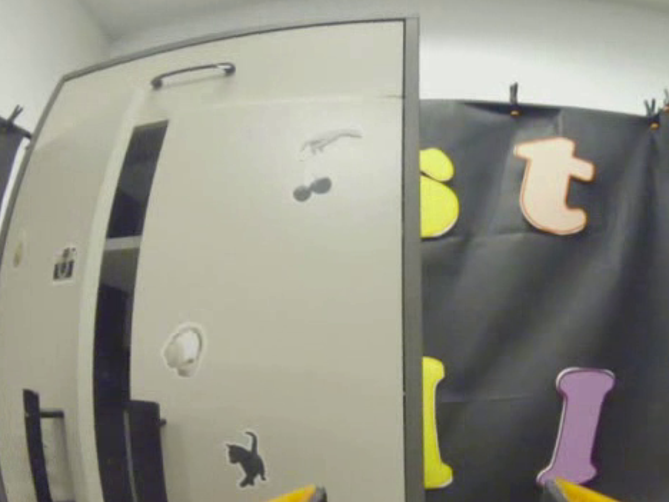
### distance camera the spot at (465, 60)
roughly 1.355 m

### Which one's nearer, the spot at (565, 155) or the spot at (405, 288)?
the spot at (405, 288)

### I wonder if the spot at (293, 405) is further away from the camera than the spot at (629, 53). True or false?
false

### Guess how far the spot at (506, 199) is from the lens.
roughly 0.940 m

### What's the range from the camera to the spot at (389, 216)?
roughly 0.437 m

